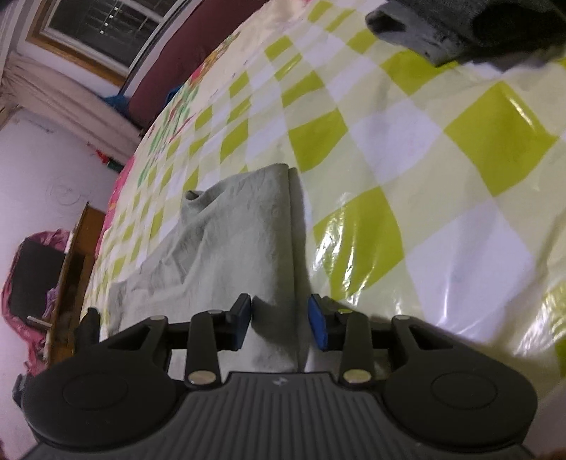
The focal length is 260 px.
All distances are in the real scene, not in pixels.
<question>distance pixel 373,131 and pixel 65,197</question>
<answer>100.8 in</answer>
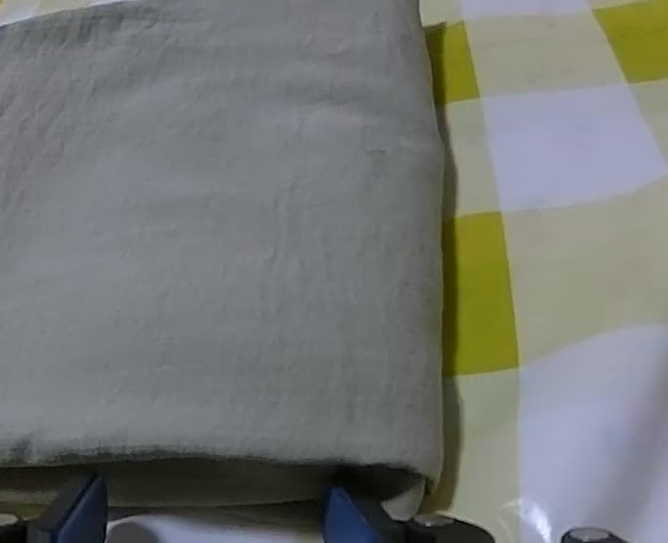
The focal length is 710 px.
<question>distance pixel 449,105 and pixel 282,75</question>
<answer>2.4 in</answer>
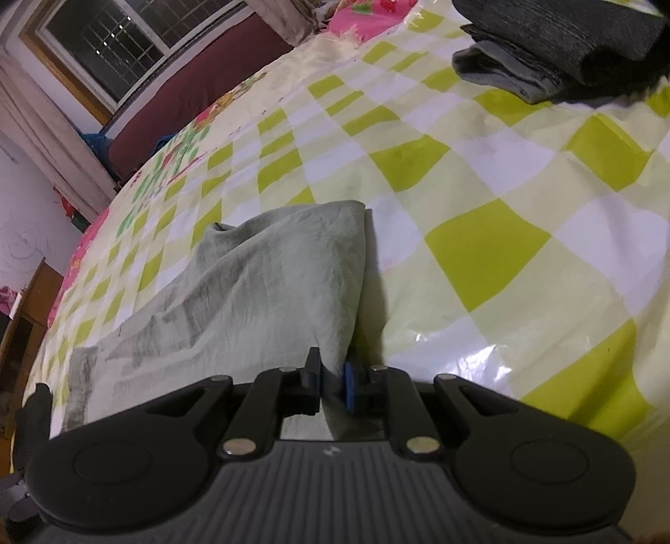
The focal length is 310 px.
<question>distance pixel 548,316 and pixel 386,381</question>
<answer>3.3 in</answer>
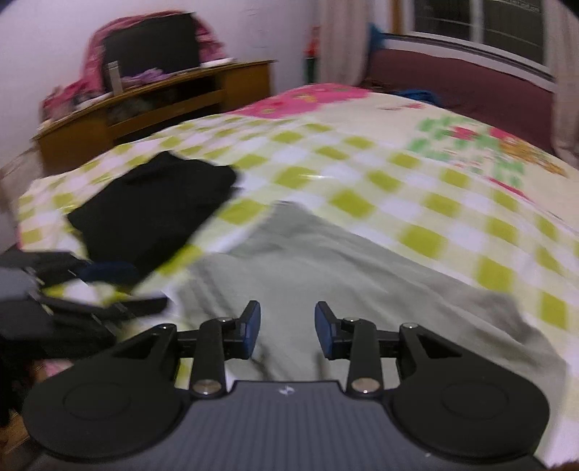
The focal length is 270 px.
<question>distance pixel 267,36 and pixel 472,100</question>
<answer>64.3 in</answer>
